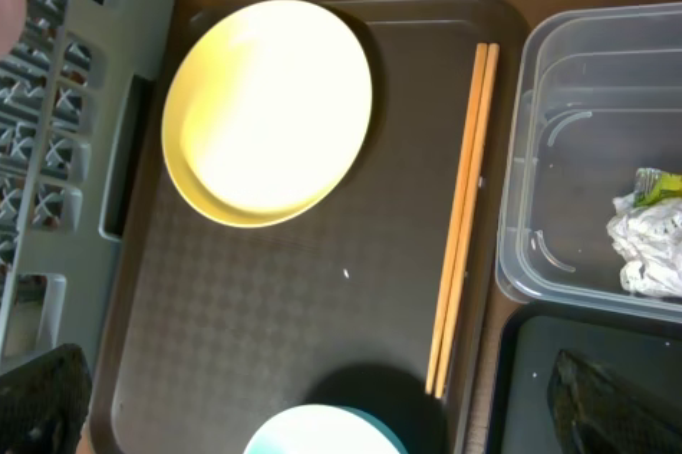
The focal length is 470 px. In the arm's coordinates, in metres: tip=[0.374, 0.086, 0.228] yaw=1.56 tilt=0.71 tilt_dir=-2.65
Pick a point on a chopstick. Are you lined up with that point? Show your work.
Chopstick: at (481, 119)
Where the gripper would land if it went straight down: (449, 328)
Offset right in the picture ≈ 0.027 m
Offset up in the picture ≈ 0.138 m
Picture right, in the arm's axes = (cos(yaw), sin(yaw)) = (cos(1.56), sin(1.56)) = (0.011, 1.000)
Picture up, in the arm's axes = (-sin(yaw), cos(yaw)) = (-1.000, 0.011)
Move = offset right × picture right + offset up × picture up = 0.027 × (0.011, 1.000) + 0.138 × (-1.000, 0.011) = (-0.138, 0.029) m
Goal = tip + move = (0.374, 0.086) + (-0.138, 0.029) = (0.236, 0.115) m
Length of the move = √((-0.138)² + 0.029²) = 0.141 m
Lined up (within 0.02 m)? 0.141 ≥ 0.02, so no
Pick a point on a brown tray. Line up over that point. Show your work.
Brown tray: at (267, 319)
Where the gripper would land if it went straight down: (449, 328)
Offset right in the picture ≈ -0.136 m
Offset up in the picture ≈ 0.003 m
Picture right, in the arm's axes = (cos(yaw), sin(yaw)) = (cos(1.56), sin(1.56)) = (0.011, 1.000)
Picture up, in the arm's axes = (-sin(yaw), cos(yaw)) = (-1.000, 0.011)
Move = offset right × picture right + offset up × picture up = -0.136 × (0.011, 1.000) + 0.003 × (-1.000, 0.011) = (-0.004, -0.136) m
Goal = tip + move = (0.374, 0.086) + (-0.004, -0.136) = (0.370, -0.050) m
Length of the move = √((-0.004)² + (-0.136)²) = 0.136 m
Lined up to begin with (within 0.02 m)? 0.136 ≥ 0.02, so no
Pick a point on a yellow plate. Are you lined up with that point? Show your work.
Yellow plate: at (267, 108)
Where the gripper would land if it went straight down: (449, 328)
Offset right in the picture ≈ -0.138 m
Offset up in the picture ≈ 0.174 m
Picture right, in the arm's axes = (cos(yaw), sin(yaw)) = (cos(1.56), sin(1.56)) = (0.011, 1.000)
Picture up, in the arm's axes = (-sin(yaw), cos(yaw)) = (-1.000, 0.011)
Move = offset right × picture right + offset up × picture up = -0.138 × (0.011, 1.000) + 0.174 × (-1.000, 0.011) = (-0.176, -0.136) m
Goal = tip + move = (0.374, 0.086) + (-0.176, -0.136) = (0.198, -0.050) m
Length of the move = √((-0.176)² + (-0.136)²) = 0.222 m
Lined up (within 0.02 m)? 0.222 ≥ 0.02, so no
